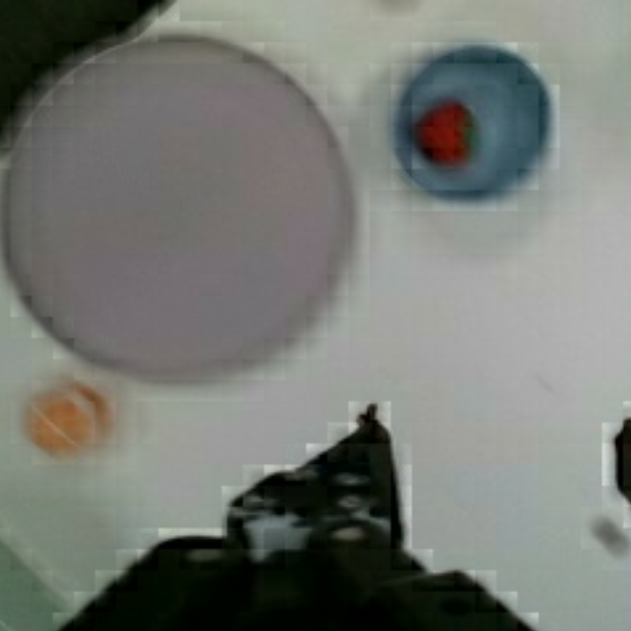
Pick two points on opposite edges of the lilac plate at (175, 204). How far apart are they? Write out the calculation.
True size ≈ 23.8 cm
Edges: (1, 207), (352, 207)
Apparent size = 352 - 1 = 351 px
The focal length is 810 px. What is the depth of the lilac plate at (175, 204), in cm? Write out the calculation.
Distance = focal length × true size / apparent size = 810 × 23.8 / 351 = 54.9 cm
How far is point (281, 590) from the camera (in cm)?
10.5
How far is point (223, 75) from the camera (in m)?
0.550
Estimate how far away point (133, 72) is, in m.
0.546
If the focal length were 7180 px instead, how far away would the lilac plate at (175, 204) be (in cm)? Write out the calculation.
Distance = focal length × true size / apparent size = 7180 × 23.8 / 351 = 486.8 cm
